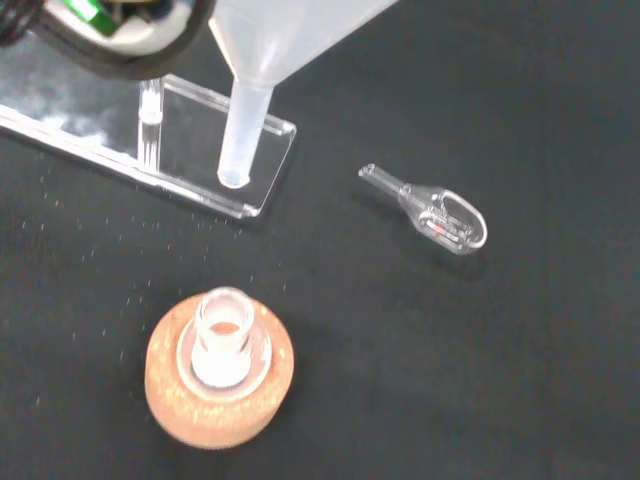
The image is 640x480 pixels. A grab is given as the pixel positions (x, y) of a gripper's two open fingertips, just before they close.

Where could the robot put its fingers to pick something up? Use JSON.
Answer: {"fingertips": [[137, 360], [304, 353]]}

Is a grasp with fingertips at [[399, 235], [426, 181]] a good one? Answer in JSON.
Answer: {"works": true}

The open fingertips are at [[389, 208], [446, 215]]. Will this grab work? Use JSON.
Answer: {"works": false, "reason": "finger_hits_object"}

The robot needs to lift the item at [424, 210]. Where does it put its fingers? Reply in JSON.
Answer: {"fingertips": [[409, 245], [428, 182]]}

